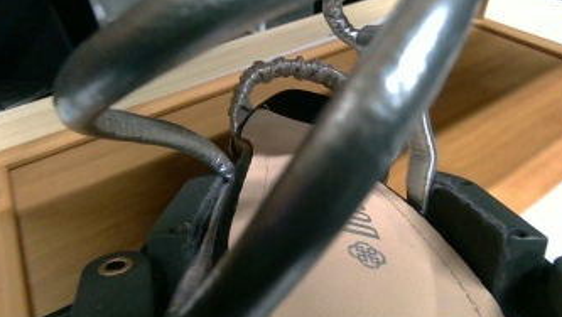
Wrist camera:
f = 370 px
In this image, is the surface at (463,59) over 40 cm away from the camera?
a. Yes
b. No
b
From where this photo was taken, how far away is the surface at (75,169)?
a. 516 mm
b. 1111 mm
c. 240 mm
c
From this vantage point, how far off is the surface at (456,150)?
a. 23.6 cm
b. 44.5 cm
a
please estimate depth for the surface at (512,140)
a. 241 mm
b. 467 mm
a
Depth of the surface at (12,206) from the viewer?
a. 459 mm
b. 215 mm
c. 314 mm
b
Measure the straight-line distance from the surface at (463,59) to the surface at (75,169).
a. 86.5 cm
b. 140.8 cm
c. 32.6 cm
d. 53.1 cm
c
